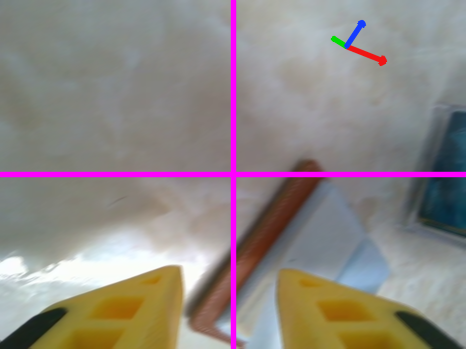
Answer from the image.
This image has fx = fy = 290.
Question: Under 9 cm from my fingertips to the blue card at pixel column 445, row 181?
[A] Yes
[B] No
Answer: [B]

